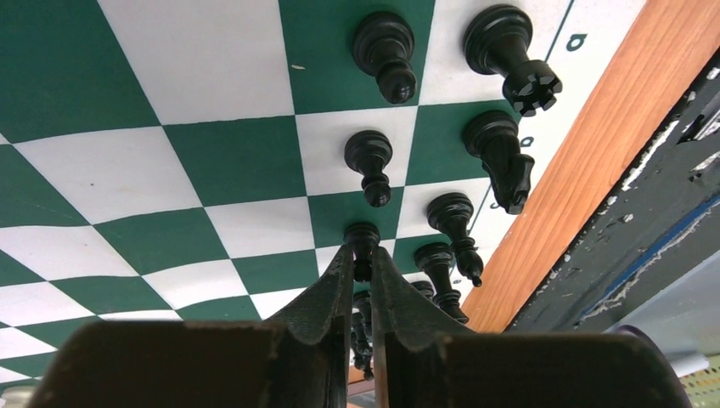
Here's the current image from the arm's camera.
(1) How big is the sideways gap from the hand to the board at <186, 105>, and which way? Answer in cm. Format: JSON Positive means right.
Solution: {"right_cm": -4.7}
